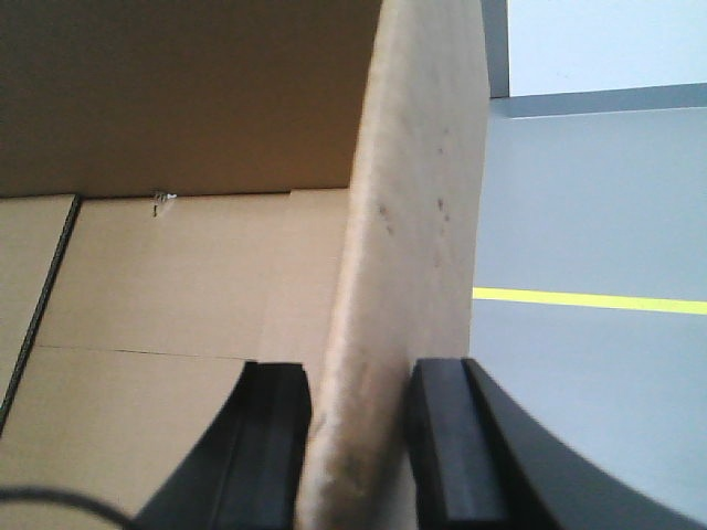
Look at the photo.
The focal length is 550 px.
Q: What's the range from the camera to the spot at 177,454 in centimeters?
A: 33.8 centimeters
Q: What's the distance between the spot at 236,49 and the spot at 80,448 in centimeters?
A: 27.6 centimeters
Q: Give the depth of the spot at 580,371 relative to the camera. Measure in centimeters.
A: 123.5 centimeters
